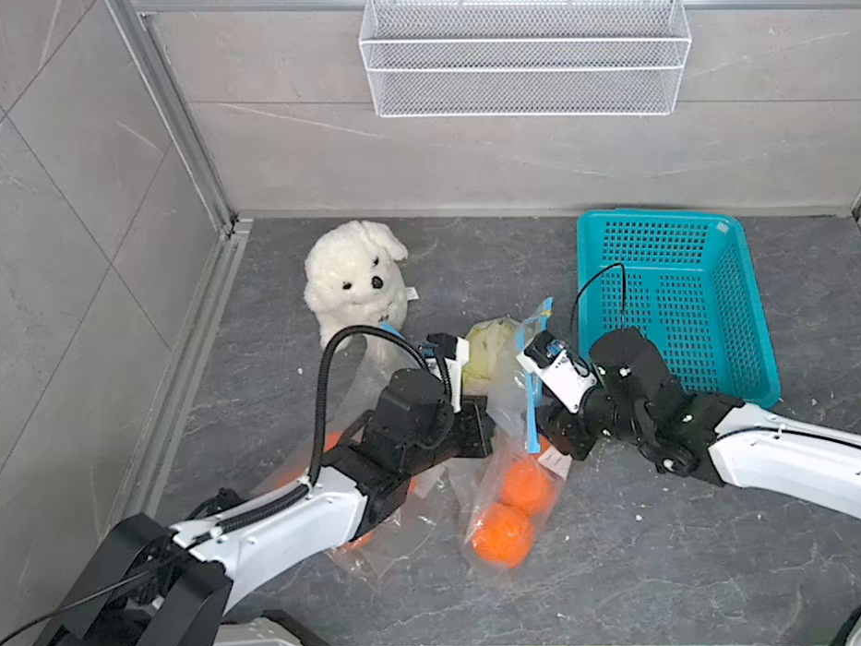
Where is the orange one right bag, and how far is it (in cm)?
(523, 488), 83.9 cm
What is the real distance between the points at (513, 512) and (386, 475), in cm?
25.7
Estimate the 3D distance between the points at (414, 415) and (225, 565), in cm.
24.4
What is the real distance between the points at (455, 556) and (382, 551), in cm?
9.3
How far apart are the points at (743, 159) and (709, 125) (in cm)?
10.0
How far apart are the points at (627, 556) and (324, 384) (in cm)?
45.2
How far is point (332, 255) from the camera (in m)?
0.898
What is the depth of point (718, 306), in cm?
107.5
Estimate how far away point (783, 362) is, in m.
1.034
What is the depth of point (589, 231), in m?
1.079
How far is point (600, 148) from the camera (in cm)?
115.1
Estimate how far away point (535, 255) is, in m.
1.173
